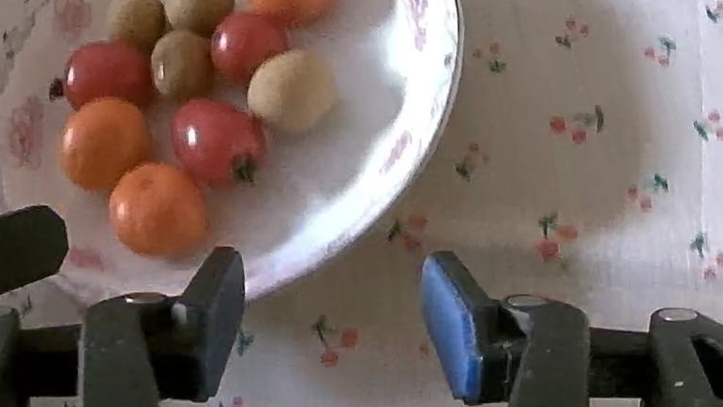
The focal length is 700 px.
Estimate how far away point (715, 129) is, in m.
0.21
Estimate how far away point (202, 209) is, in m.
0.22
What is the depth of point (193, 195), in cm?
22.3
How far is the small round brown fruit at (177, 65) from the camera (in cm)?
26.4
